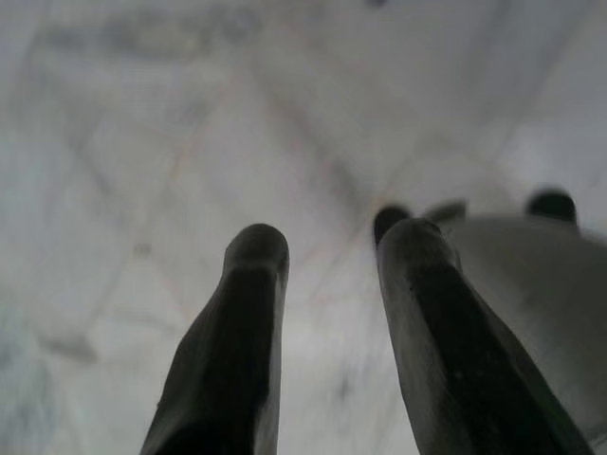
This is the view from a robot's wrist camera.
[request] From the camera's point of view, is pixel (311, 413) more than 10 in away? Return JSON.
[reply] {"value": true}
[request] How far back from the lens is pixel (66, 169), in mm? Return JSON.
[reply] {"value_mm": 600}
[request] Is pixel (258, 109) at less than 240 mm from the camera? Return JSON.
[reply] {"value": false}
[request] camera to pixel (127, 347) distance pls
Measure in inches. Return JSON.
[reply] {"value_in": 24.6}
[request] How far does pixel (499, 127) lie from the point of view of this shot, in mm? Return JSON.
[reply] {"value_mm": 526}
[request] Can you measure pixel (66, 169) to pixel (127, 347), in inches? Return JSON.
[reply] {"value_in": 11.8}
